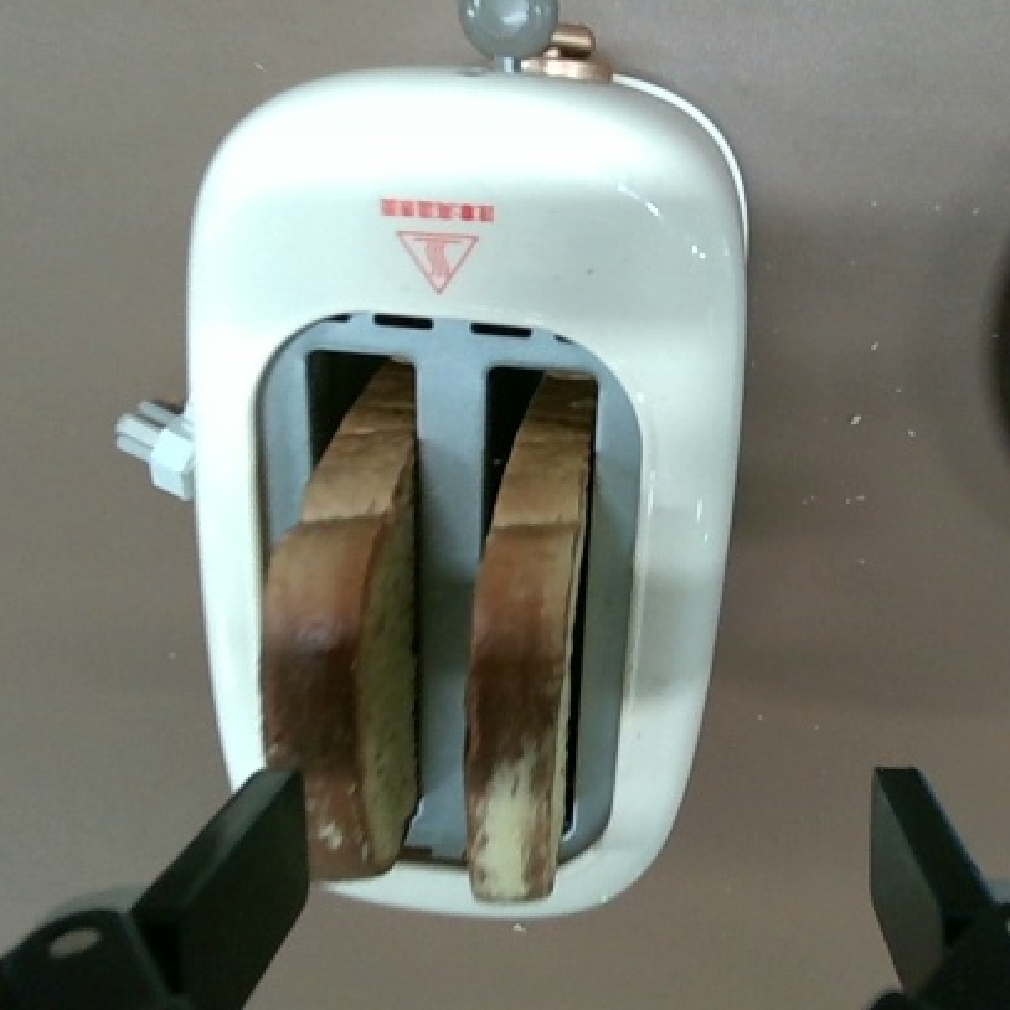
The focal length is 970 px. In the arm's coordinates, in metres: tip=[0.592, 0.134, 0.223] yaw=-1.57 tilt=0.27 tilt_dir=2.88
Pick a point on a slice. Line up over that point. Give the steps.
Slice: at (529, 576)
Where the gripper would land: (627, 589)
Offset right in the picture ≈ -0.016 m
Offset up in the picture ≈ 0.022 m
Picture right, in the arm's axes = (cos(yaw), sin(yaw)) = (cos(-1.57), sin(-1.57)) = (0.001, -1.000)
Picture up, in the arm's axes = (-sin(yaw), cos(yaw)) = (1.000, 0.001)
Move = offset right × picture right + offset up × picture up = -0.016 × (0.001, -1.000) + 0.022 × (1.000, 0.001) = (0.022, 0.016) m
New position = tip + move = (0.592, 0.134) + (0.022, 0.016) = (0.614, 0.150) m
Distance to move = √(0.022² + 0.016²) = 0.027 m
Lined up already (within 0.02 m)? 0.027 ≥ 0.02, so no
